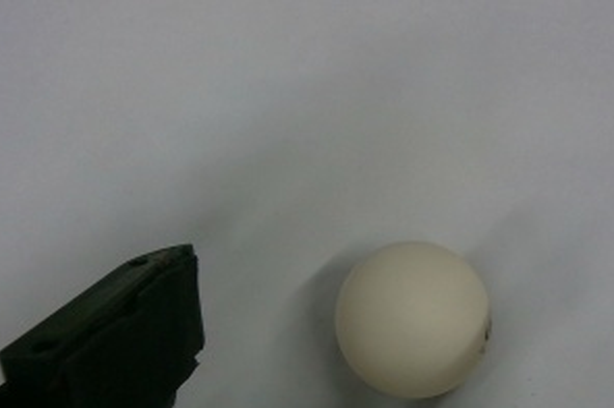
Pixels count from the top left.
Planning a pinch grasp on the cream-white ball at (411, 317): how wide is it?
A) 3.8 centimetres B) 2.6 centimetres
A) 3.8 centimetres
Depth of the cream-white ball at (411, 317) from the viewer?
A) 21.5 centimetres B) 10.1 centimetres
B) 10.1 centimetres
